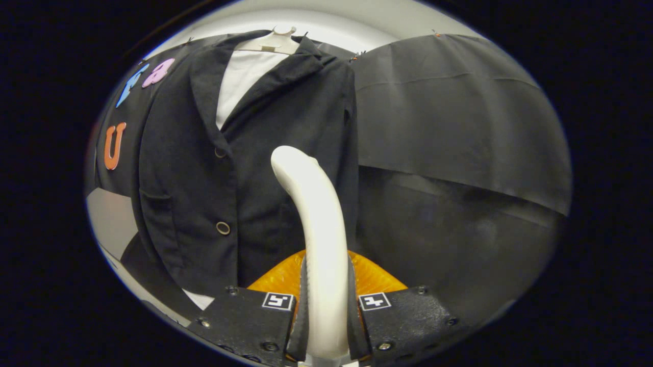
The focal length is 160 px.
**Question:** Checking: how far is pixel <395, 276> from my camera right now (m)? Roughly is fine.
**Answer:** about 0.44 m

**Question:** Looking at this photo, what's the depth of pixel <382, 228> (m)? Roughly is fine.
**Answer:** about 0.50 m

**Question:** From the camera's viewpoint, is pixel <286, 123> closer in than pixel <331, 124>? (Y/N)
**Answer:** Y

**Question:** Depth of pixel <232, 159> from the viewer (m)? Roughly is fine.
**Answer:** about 0.18 m

